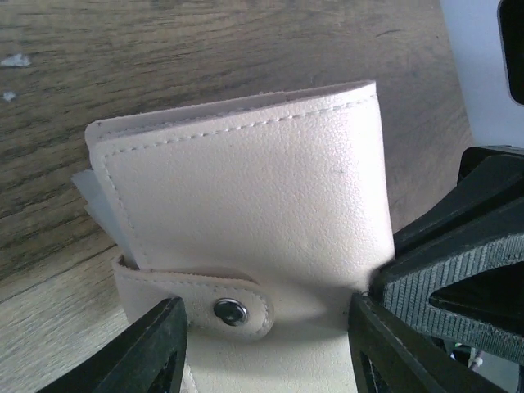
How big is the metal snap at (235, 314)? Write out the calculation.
True size ~ 1.0 cm
Endpoints: (214, 304), (247, 320)
Size in pixels = sqrt((247 - 214)**2 + (320 - 304)**2) = 37 px
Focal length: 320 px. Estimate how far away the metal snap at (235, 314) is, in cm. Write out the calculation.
Depth = focal length * true size / size in pixels = 320 * 1.0 / 37 = 8.6 cm
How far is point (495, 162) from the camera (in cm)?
11.7
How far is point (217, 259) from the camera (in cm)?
8.9
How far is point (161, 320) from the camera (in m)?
0.08
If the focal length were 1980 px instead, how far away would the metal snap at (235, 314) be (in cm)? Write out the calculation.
Depth = focal length * true size / size in pixels = 1980 * 1.0 / 37 = 53.5 cm
